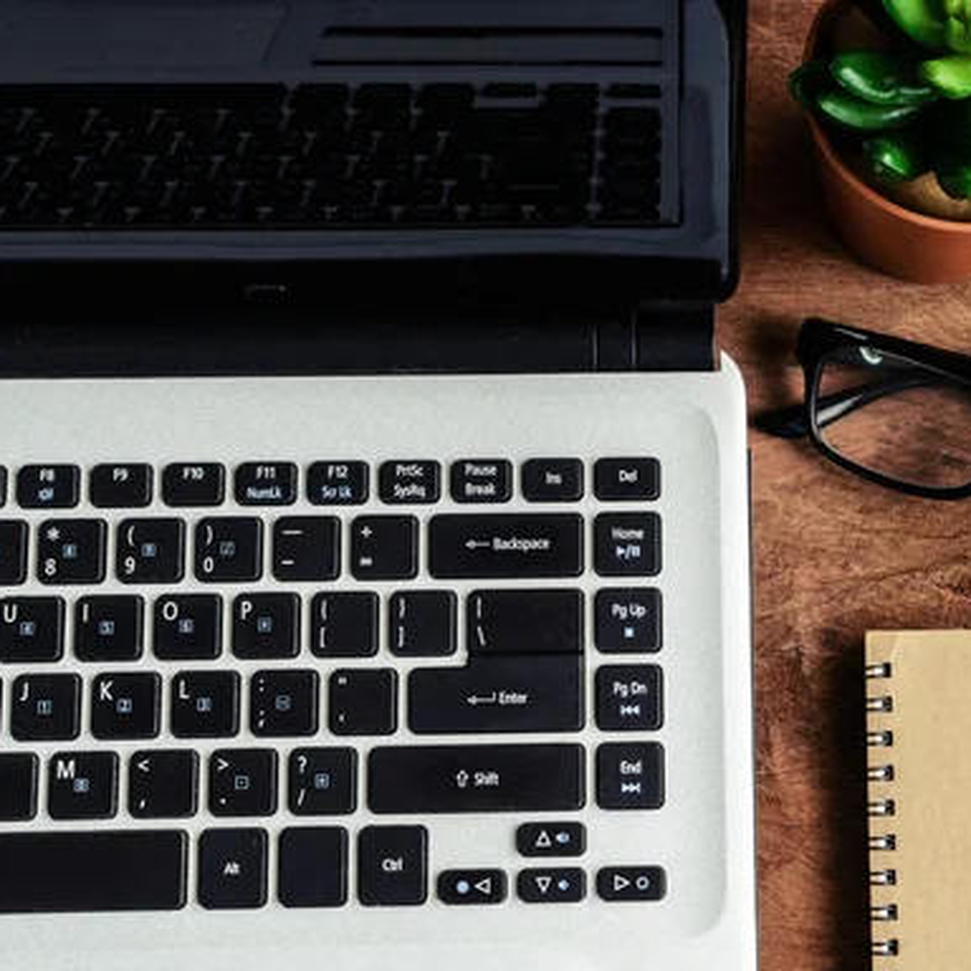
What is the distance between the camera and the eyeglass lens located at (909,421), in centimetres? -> 64.2 cm
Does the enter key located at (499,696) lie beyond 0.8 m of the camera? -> no
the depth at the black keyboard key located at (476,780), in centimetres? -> 57.7 cm
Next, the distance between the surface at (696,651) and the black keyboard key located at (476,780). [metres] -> 0.060 m
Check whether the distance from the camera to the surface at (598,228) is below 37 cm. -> no
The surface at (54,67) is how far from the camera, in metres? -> 0.576 m
